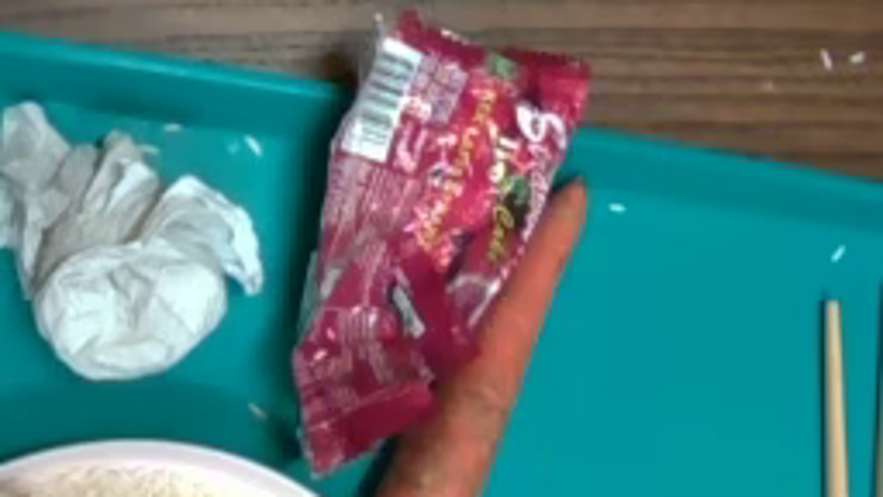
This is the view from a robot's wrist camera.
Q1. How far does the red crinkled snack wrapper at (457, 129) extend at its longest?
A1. 12.8 centimetres

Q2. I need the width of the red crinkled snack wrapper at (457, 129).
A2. 5.7 centimetres

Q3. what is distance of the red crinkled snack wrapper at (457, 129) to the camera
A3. 31.7 centimetres

